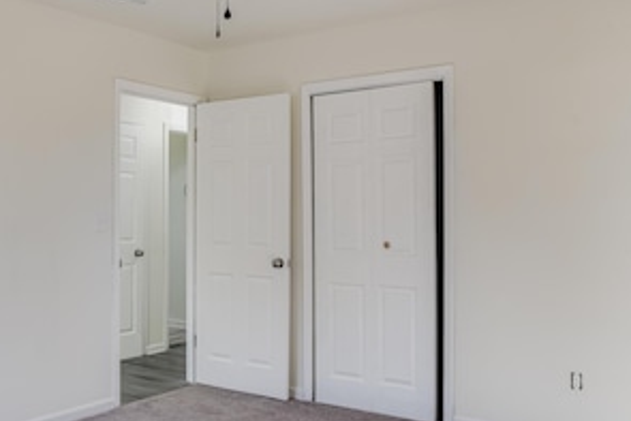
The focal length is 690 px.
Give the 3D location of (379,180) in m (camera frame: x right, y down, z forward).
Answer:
(0.38, -0.19, 4.38)

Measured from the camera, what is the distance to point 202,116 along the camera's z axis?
498 cm

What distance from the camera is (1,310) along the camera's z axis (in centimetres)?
360

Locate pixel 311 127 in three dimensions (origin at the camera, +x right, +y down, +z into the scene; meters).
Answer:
(-0.05, -0.56, 4.63)

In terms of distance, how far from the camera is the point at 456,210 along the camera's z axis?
13.5 feet

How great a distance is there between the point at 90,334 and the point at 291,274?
4.55 feet

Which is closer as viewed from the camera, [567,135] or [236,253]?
[567,135]

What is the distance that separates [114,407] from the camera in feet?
13.9

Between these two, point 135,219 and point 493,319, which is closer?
point 493,319

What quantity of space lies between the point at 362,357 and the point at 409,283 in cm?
59

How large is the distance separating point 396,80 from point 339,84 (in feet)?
1.29

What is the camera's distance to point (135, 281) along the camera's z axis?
5671 mm

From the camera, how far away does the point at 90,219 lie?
13.6 ft

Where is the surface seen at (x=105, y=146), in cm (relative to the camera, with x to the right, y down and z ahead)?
(-134, -41, 424)

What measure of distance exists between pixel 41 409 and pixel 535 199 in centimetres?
303

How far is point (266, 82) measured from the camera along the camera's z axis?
484 centimetres

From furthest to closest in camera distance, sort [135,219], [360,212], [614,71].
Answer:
1. [135,219]
2. [360,212]
3. [614,71]

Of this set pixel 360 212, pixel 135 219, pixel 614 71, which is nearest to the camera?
pixel 614 71

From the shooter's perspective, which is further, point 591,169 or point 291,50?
point 291,50

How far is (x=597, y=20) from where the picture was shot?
3.78 metres

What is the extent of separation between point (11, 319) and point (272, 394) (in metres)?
1.83

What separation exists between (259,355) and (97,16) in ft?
8.17

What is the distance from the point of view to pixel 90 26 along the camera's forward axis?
4.15m
